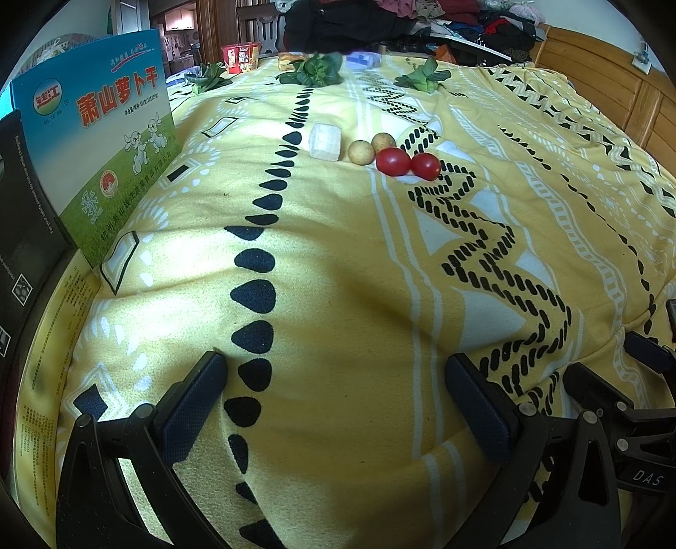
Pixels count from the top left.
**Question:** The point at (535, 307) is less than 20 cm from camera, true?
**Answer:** Yes

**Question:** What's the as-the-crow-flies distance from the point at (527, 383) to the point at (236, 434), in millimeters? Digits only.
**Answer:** 124

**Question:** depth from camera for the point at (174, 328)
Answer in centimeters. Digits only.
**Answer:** 9.4

